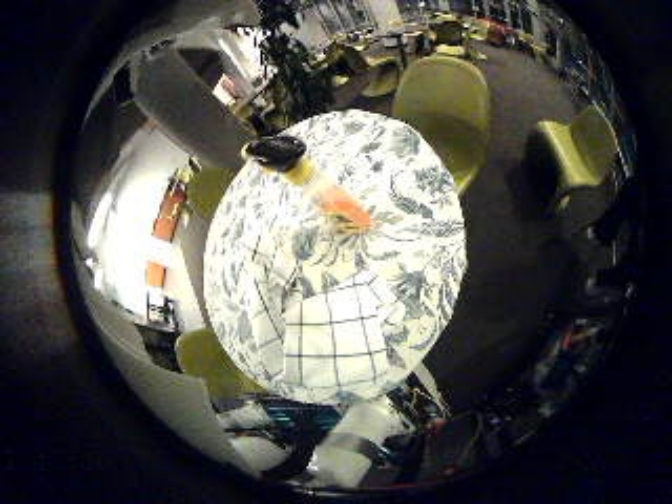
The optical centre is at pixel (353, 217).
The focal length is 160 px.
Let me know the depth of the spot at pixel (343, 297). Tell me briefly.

246 millimeters, roughly.

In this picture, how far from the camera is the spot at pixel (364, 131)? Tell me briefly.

Estimated at 446 millimeters.

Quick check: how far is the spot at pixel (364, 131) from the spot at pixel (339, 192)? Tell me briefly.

Around 308 millimeters.

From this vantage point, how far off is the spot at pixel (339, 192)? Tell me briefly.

About 226 millimeters.

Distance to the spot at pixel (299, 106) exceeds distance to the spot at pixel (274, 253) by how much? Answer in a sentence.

The spot at pixel (299, 106) is 1195 millimeters farther back.

